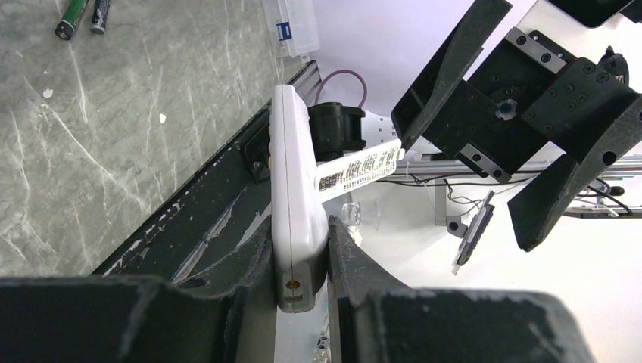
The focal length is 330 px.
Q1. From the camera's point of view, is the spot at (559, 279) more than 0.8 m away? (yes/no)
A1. Yes

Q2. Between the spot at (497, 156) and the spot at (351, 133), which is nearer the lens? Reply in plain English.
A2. It looks like the spot at (497, 156) is nearer.

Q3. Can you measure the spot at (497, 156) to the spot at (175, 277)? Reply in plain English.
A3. ~0.330 m

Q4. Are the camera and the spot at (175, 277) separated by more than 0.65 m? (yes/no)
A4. No

